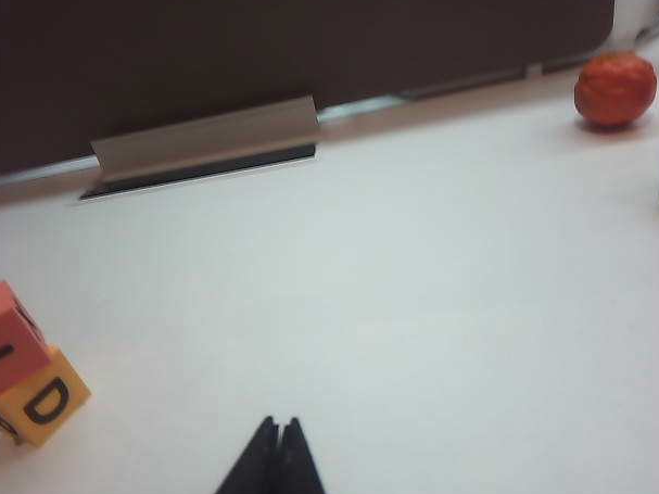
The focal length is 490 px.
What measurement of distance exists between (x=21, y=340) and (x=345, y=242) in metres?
0.27

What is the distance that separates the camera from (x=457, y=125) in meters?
0.64

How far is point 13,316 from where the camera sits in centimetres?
31.9

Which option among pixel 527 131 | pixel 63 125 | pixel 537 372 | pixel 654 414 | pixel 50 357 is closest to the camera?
pixel 654 414

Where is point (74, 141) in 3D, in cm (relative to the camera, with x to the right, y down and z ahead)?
(-42.8, -17.7, 83.1)

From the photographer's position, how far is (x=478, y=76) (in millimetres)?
721

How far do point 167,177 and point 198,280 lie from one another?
1.029 ft

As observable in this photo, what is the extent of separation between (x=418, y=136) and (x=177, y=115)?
1.280ft

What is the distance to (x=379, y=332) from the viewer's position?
36.3 cm

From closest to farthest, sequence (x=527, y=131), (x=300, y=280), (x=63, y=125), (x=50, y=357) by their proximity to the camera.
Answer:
1. (x=50, y=357)
2. (x=300, y=280)
3. (x=527, y=131)
4. (x=63, y=125)

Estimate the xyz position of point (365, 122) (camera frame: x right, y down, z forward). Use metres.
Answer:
(0.053, -0.186, 0.736)

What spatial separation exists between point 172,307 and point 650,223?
0.41 meters

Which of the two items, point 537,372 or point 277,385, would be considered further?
point 277,385

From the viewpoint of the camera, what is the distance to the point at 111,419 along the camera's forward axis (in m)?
0.35

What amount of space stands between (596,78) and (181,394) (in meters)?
0.50

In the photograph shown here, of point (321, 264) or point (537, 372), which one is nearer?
point (537, 372)

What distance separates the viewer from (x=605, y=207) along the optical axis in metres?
0.42

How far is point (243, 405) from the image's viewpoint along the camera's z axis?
1.106 feet

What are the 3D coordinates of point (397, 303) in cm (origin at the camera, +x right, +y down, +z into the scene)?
(5.4, 4.4, 38.6)

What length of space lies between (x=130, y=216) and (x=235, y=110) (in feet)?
0.79

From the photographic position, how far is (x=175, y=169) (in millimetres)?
760

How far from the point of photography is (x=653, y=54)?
693mm

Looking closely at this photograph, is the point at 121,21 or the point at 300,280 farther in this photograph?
the point at 121,21
